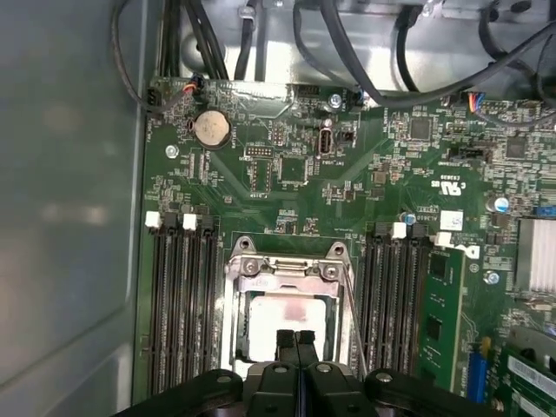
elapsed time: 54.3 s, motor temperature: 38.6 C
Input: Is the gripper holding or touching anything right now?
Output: Can't tell; its tips are over the processor area
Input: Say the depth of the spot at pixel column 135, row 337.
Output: Measured from the camera, the spot at pixel column 135, row 337 is 20.8 centimetres away.
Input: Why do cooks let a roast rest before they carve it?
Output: Resting lets the juices settle back through the meat, so less runs out when it's cut.
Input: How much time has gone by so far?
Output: 54.3 seconds have gone by so far.
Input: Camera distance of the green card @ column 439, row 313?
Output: The z-distance from the camera to the green card @ column 439, row 313 is 18.4 centimetres.
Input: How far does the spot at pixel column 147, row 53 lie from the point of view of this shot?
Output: In camera coordinates, the spot at pixel column 147, row 53 has a depth of 20.1 centimetres.
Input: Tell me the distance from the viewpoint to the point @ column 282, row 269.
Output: The point @ column 282, row 269 has a depth from the camera of 19.9 centimetres.
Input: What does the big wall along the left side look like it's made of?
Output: Grey metal
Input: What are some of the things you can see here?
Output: Circuit board, memory slots, processor socket, cables, black gripper
